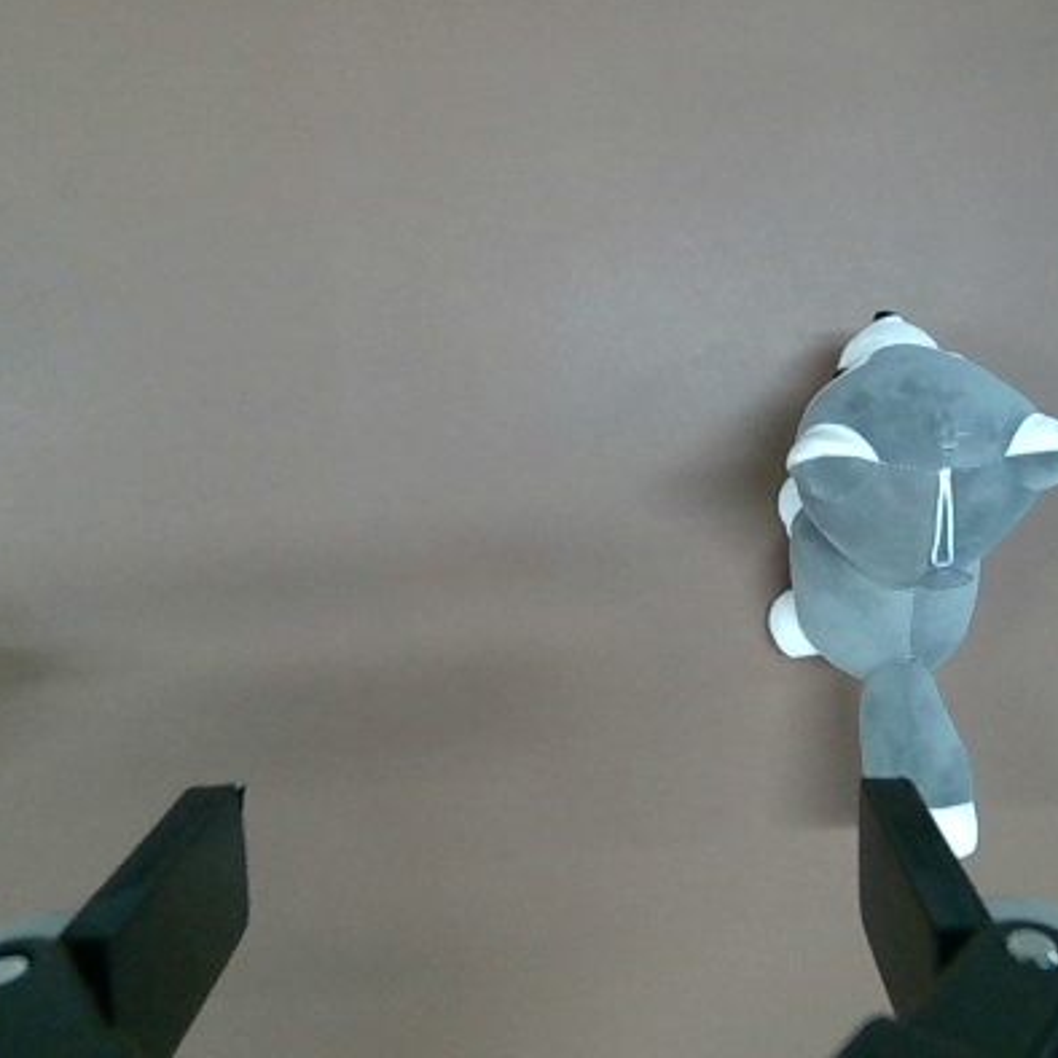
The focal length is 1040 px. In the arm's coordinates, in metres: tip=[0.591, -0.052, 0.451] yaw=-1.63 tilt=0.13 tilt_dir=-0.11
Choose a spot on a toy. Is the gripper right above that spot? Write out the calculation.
Toy: pixel (922, 455)
Spot straight below the gripper: (592, 527)
Error right in the picture ~ 0.153 m
Error up in the picture ~ 0.045 m
Picture right, in the arm's axes = (cos(yaw), sin(yaw)) = (cos(-1.63), sin(-1.63)) = (-0.059, -0.998)
Picture up, in the arm's axes = (-sin(yaw), cos(yaw)) = (0.998, -0.059)
Move = error right * picture right + error up * picture up = 0.153 * (-0.059, -0.998) + 0.045 * (0.998, -0.059) = (0.036, -0.155) m
Target = tip + move = (0.591, -0.052) + (0.036, -0.155) = (0.627, -0.207) m
Length of the move = sqrt(0.036**2 + (-0.155)**2) = 0.159 m
Lined up (within 0.02 m)? 0.159 >= 0.02, so no
